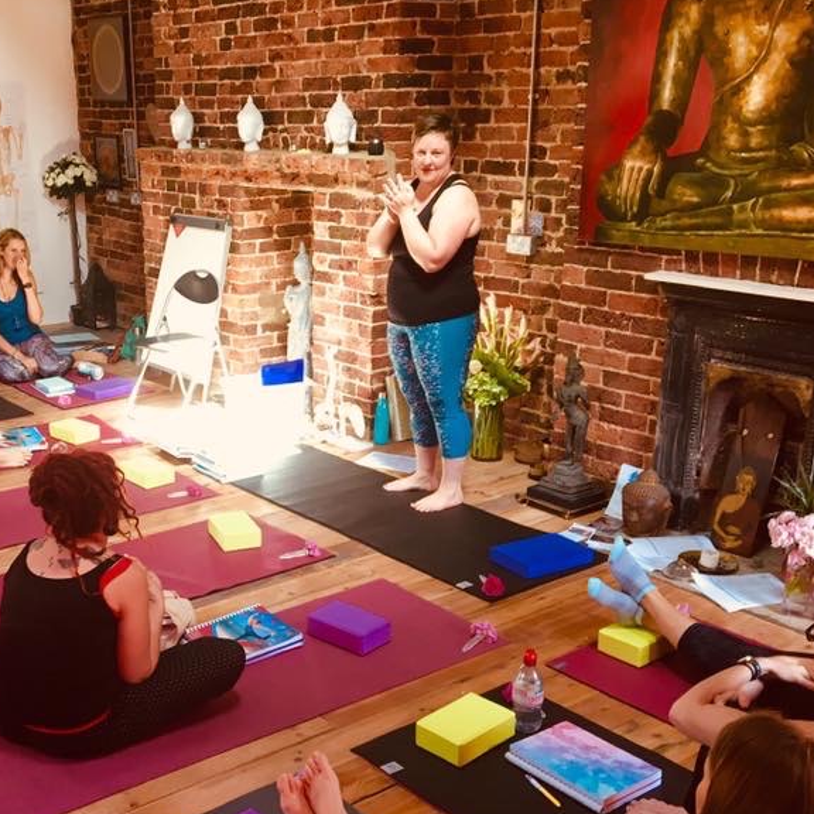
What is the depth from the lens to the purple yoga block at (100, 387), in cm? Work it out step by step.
Opposite edges: (75, 393), (133, 383)
True span across the line of sight: about 35.7 cm
Apparent span = sqrt((133 - 75)^2 + (393 - 383)^2) = 59 px
Focal length: about 1080 px
Distance from the camera = focal length * true span / apparent span = 1080 * 35.7 / 59 = 653.5 cm
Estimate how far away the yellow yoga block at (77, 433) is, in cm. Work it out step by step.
Opposite edges: (48, 431), (100, 431)
True span across the line of sight: about 27.1 cm
Apparent span = 100 - 48 = 52 px
Distance from the camera = focal length * true span / apparent span = 1080 * 27.1 / 52 = 562.8 cm
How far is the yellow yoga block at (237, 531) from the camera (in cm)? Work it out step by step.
Opposite edges: (207, 531), (262, 531)
True span across the line of sight: about 21.6 cm
Apparent span = 262 - 207 = 55 px
Distance from the camera = focal length * true span / apparent span = 1080 * 21.6 / 55 = 424.1 cm
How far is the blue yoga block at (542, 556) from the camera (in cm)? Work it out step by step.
Opposite edges: (498, 567), (586, 545)
True span across the line of sight: about 34.0 cm
Apparent span = sqrt((586 - 498)^2 + (567 - 545)^2) = 91 px
Distance from the camera = focal length * true span / apparent span = 1080 * 34.0 / 91 = 403.5 cm
